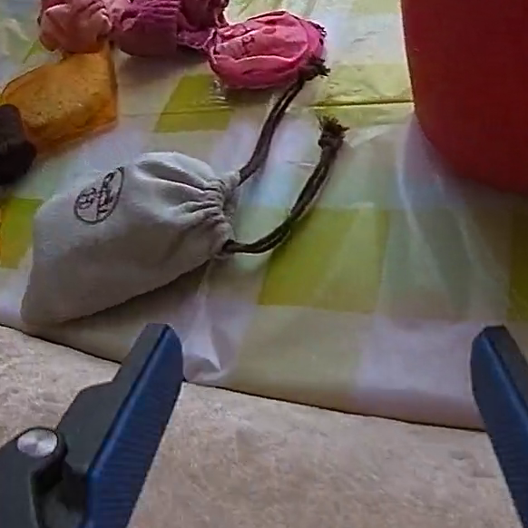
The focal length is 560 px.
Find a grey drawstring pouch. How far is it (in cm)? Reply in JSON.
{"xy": [130, 244], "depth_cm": 24.9}
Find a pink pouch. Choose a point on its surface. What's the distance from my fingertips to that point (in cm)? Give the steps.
Where the fingertips would meet: pixel (332, 344), depth ≈ 12.9 cm
Pink pouch: pixel (266, 49), depth ≈ 34.8 cm
Ahead = object depth - fingertip depth = 34.8 - 12.9 = 21.9 cm
Right of the fingertips ≈ -4.1 cm
Down from the fingertips ≈ -12.7 cm
Straight-line distance = sqrt(ahead^2 + right^2 + down^2) = sqrt(21.9^2 + (-4.1)^2 + (-12.7)^2) = 25.6 cm
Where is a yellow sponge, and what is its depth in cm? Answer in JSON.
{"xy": [66, 99], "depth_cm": 38.2}
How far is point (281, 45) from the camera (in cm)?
35.0
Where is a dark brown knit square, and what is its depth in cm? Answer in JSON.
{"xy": [3, 153], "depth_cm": 33.8}
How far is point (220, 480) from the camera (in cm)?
15.7
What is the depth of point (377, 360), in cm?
22.1
